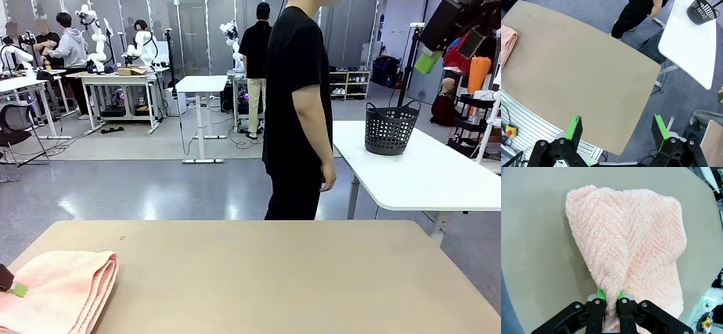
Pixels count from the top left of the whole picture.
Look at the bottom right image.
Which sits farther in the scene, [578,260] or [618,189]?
[618,189]

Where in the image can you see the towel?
(632, 247)

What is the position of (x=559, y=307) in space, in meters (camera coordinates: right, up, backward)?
(-0.079, -0.083, -0.168)

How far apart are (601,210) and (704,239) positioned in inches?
20.16

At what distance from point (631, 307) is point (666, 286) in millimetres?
117

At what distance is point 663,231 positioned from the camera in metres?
0.18

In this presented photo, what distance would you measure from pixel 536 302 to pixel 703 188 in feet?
2.88

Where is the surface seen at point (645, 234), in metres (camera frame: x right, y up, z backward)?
(0.047, 0.025, -0.172)

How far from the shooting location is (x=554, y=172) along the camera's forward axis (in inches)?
6.58

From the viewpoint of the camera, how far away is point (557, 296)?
0.17 m

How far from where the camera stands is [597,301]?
0.11 metres

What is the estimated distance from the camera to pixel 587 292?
0.19 meters

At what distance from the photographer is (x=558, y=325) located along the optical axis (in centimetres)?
7.7

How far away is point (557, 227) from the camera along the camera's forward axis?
172 mm

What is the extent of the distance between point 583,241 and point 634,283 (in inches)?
3.49

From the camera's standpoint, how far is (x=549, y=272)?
6.49 inches

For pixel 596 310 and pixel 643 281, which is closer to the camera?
pixel 596 310

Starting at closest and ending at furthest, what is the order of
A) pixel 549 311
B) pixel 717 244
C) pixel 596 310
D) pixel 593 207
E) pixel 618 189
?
pixel 596 310
pixel 593 207
pixel 549 311
pixel 618 189
pixel 717 244
